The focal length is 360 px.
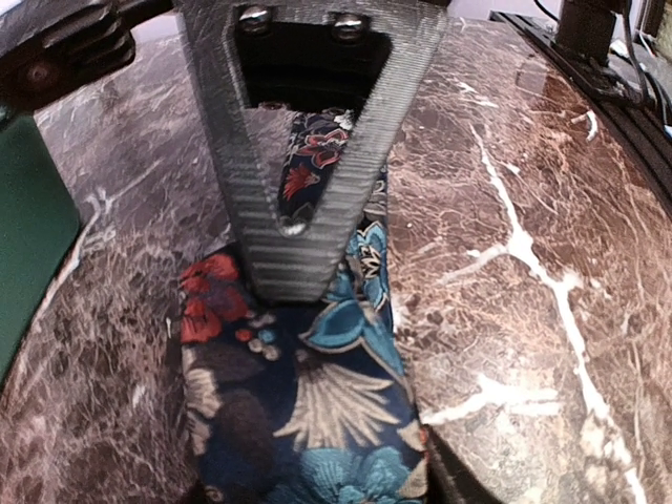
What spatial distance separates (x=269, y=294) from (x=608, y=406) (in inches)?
4.76

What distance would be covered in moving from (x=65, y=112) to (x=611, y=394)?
49.0cm

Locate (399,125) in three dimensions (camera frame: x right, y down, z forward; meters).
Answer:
(0.016, -0.028, 0.073)

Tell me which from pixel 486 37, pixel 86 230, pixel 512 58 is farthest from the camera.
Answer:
pixel 486 37

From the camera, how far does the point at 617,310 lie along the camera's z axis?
0.375 ft

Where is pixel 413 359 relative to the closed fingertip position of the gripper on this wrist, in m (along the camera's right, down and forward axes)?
(0.026, -0.019, 0.022)

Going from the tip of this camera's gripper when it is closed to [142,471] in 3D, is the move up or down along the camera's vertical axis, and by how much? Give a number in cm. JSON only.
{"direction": "down", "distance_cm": 1.8}

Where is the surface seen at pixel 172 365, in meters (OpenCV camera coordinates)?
(-0.056, 0.041, 0.119)

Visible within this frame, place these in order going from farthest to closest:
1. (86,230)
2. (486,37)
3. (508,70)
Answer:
(486,37), (508,70), (86,230)

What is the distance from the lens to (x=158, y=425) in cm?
10.4

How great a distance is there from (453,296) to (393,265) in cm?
2.7

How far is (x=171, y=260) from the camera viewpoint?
0.151 meters

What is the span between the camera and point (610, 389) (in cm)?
9.5

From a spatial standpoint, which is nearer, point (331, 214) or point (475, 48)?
point (331, 214)

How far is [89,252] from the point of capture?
0.523 feet

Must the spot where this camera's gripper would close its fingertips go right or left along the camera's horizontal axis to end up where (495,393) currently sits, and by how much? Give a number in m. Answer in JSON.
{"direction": "right", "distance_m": 0.052}

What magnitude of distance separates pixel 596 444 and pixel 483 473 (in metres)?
0.043

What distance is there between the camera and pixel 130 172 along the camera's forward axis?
20.2 centimetres

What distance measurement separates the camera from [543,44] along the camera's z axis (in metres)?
0.305

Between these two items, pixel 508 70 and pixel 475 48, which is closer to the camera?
pixel 508 70

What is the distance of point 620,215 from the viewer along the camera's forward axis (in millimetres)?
147

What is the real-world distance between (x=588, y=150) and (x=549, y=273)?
11.9cm

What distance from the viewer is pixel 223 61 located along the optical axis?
0.066m

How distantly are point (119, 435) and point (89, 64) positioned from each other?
0.126m

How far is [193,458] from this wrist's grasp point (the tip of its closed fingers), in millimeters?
46

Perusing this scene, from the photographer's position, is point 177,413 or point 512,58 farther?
point 512,58

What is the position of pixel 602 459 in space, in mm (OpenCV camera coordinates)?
(91, 68, 81)
